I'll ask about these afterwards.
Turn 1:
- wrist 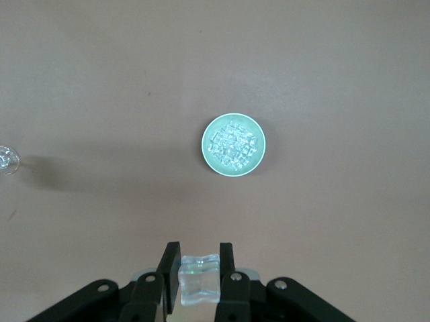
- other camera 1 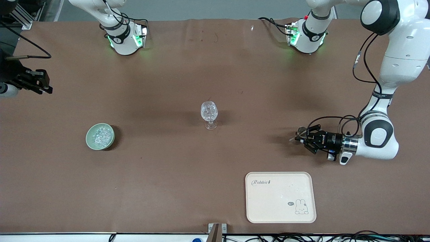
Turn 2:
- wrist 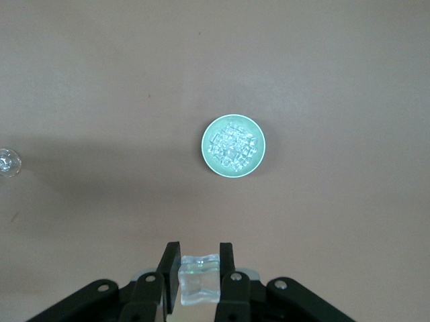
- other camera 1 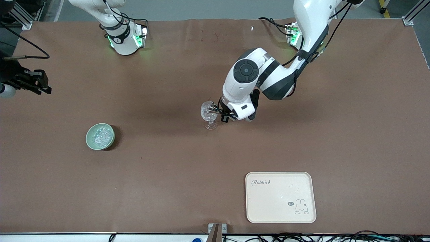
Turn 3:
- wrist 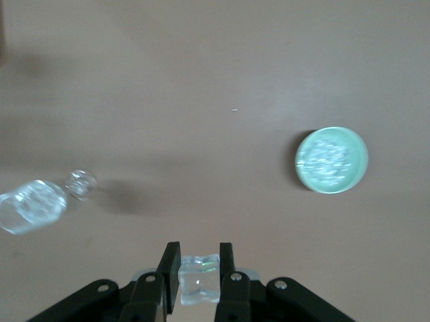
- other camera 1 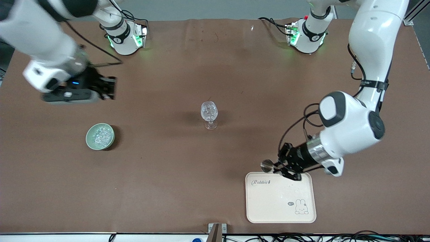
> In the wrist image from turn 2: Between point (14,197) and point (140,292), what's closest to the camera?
point (140,292)
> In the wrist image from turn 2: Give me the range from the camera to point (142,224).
25.3 inches
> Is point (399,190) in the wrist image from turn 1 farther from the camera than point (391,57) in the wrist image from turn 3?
yes
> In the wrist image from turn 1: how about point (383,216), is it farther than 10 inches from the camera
yes
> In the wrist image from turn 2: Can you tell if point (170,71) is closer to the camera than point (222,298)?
no
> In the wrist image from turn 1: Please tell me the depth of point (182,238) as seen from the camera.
25.4 inches
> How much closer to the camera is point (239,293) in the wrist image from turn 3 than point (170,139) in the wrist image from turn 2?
19.7 inches
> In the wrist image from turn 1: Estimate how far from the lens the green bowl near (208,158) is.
22.6 inches
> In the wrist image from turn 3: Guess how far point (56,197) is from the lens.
17.7 inches
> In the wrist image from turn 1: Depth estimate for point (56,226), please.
25.3 inches
